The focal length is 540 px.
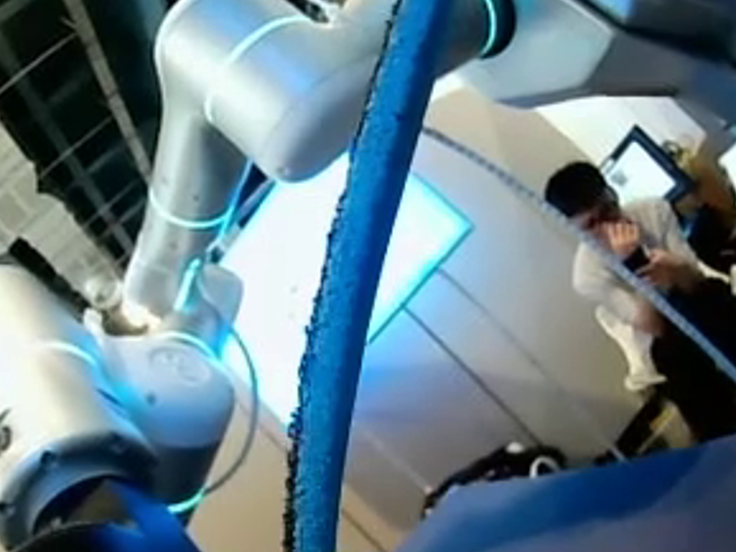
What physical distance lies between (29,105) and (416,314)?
4176mm

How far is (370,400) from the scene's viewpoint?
2.11 m

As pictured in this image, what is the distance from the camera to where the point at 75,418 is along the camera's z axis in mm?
214

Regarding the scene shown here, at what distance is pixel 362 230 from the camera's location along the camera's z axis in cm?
7.6

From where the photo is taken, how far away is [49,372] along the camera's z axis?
0.765ft

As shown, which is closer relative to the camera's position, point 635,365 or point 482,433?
point 635,365

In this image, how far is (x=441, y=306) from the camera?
7.240 feet

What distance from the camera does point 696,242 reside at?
1.95 metres

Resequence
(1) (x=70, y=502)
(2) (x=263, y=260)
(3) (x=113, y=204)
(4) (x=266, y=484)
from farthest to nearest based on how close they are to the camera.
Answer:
(3) (x=113, y=204) > (4) (x=266, y=484) > (2) (x=263, y=260) > (1) (x=70, y=502)

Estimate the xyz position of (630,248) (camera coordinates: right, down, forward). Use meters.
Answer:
(0.760, -0.103, 1.436)

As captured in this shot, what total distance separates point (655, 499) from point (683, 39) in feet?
1.39

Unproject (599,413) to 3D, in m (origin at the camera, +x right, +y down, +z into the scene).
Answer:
(1.017, 0.560, 2.133)

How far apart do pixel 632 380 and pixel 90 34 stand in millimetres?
4993

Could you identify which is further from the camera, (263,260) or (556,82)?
(263,260)

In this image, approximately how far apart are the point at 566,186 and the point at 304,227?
931mm

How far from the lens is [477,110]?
9.346 ft

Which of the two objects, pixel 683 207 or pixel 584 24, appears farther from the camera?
pixel 683 207

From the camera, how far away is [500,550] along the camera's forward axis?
0.53 meters

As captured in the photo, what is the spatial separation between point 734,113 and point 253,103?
1.689ft

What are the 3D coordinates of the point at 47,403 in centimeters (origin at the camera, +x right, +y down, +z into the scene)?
(-15.0, 5.6, 21.5)

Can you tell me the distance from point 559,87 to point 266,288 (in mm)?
1623

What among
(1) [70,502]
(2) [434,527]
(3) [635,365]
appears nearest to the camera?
(1) [70,502]

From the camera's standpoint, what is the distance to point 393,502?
2.07 metres
